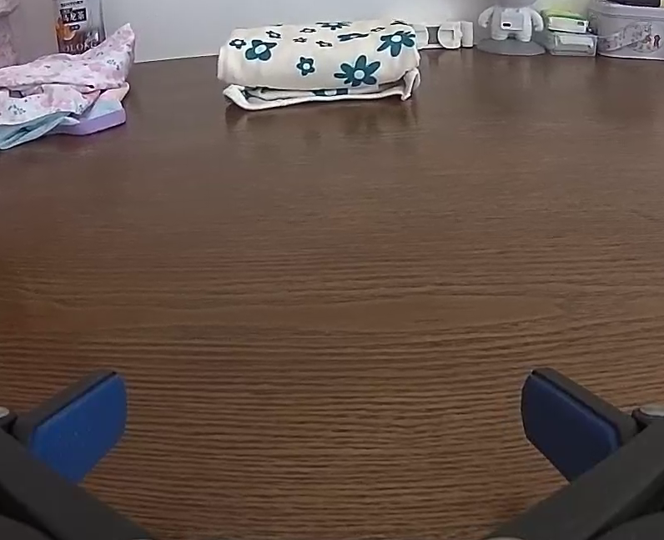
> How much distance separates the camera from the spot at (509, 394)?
Approximately 7.7 in.
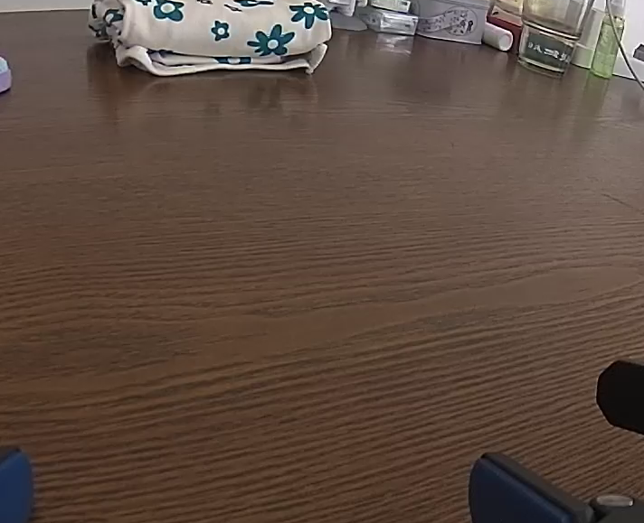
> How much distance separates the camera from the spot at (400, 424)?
Approximately 7.8 in.
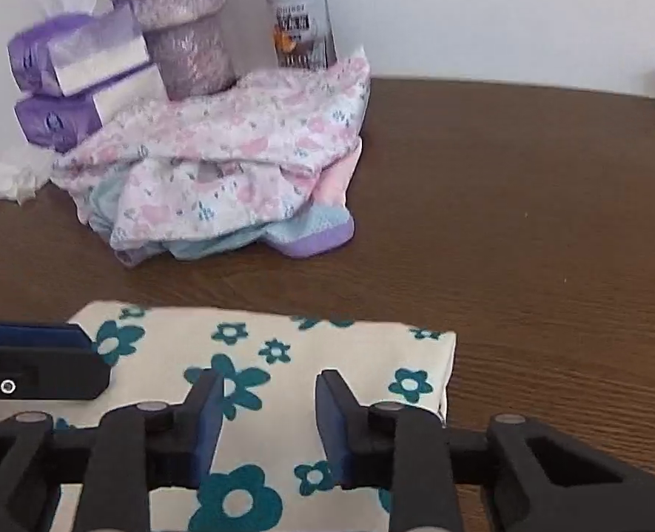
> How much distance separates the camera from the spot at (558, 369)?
Approximately 9.5 in.
